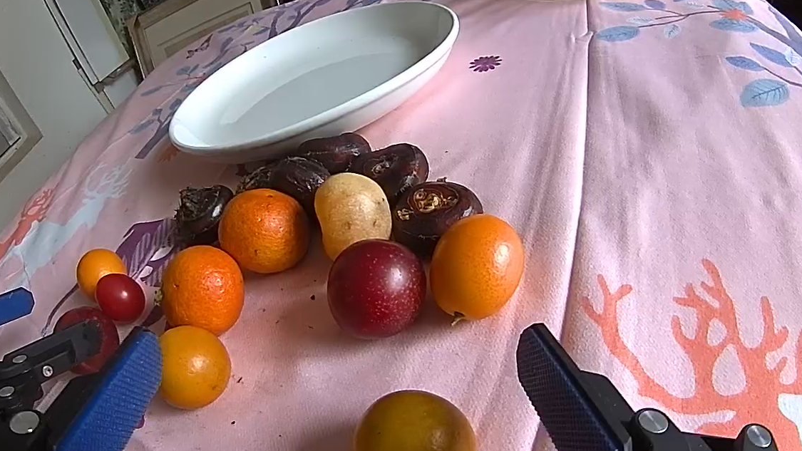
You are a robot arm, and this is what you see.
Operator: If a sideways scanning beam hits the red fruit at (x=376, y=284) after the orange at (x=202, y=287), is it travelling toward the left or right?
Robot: Right
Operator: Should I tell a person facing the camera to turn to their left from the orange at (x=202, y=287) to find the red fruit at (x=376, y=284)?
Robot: Yes
